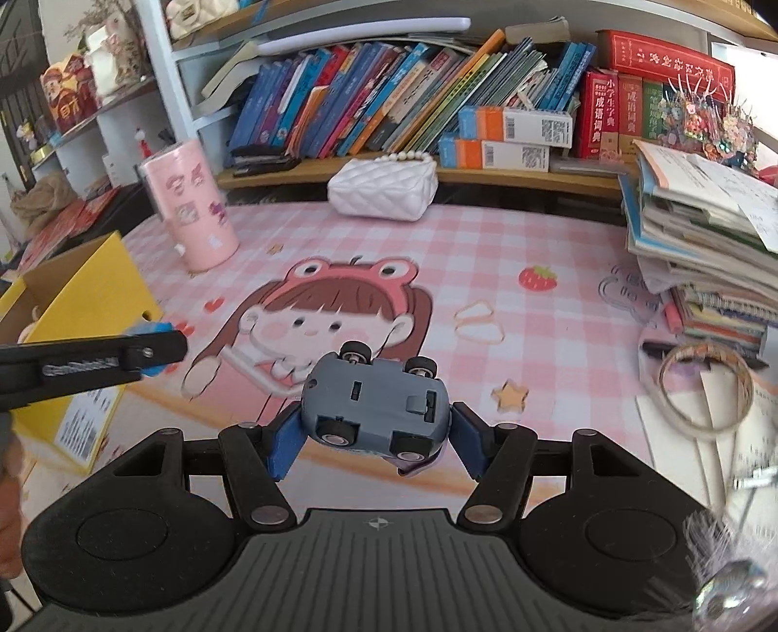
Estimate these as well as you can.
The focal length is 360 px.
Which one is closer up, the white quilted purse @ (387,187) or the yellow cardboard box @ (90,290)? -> The yellow cardboard box is the nearer one.
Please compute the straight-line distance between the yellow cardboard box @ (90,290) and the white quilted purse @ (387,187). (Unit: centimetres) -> That's roughly 32.6 centimetres.
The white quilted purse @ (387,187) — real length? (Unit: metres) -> Best guess, 0.131 metres.
